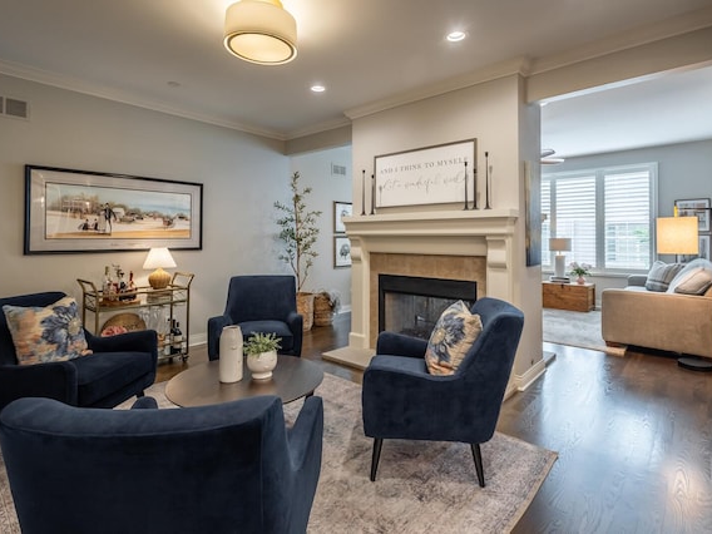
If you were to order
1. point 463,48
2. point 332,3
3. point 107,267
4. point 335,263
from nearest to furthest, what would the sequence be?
1. point 332,3
2. point 463,48
3. point 107,267
4. point 335,263

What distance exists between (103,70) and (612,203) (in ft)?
24.5

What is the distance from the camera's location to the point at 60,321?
2667 mm

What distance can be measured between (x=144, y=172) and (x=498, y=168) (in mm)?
3523

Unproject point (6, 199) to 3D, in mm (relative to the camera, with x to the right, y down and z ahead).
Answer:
(-2939, -566, 3529)

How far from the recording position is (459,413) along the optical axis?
2.07 meters

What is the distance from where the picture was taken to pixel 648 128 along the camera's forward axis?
5.46 m

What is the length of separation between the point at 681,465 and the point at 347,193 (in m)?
5.54

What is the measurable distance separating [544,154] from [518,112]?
219 centimetres

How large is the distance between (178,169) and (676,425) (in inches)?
198

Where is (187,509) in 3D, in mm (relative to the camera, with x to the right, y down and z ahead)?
(-388, 559, 957)

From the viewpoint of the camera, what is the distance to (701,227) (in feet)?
20.5

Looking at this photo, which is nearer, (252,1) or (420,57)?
(252,1)

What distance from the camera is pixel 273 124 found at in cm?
516

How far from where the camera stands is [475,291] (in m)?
3.71

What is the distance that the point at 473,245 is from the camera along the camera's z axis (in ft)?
11.9

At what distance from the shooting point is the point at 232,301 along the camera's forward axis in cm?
411

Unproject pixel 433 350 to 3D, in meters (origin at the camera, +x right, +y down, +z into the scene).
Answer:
(0.45, 0.48, 2.37)

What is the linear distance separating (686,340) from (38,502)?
5.17 m

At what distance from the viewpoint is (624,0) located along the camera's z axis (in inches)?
97.8

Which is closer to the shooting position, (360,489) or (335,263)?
(360,489)

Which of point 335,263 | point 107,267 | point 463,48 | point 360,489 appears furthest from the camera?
point 335,263

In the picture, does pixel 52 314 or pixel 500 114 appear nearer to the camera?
pixel 52 314
